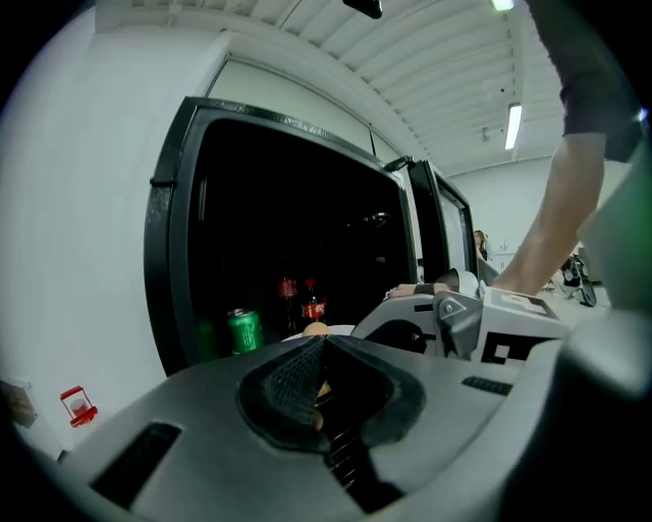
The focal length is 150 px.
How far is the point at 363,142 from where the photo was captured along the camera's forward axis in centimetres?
153.6

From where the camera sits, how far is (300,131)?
0.513ft

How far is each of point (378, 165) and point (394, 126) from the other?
8.219 feet

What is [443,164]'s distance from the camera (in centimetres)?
289.9

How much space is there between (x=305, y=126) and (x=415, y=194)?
23.3cm

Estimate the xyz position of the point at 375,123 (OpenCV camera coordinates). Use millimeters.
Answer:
(679, -1838, 1633)

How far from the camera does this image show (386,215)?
293 millimetres

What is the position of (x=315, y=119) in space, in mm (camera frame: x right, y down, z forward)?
(-89, -1240, 1088)

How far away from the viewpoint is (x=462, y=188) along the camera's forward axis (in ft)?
9.332

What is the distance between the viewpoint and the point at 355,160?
209mm

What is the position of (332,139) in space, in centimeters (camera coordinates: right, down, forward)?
(1.0, -16.8, 18.3)

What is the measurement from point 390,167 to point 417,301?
0.261m

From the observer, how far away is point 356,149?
8.27 inches

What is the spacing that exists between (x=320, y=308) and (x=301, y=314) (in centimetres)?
5.7

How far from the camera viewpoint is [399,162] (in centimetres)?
25.5

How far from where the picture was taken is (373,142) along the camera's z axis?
168.0cm
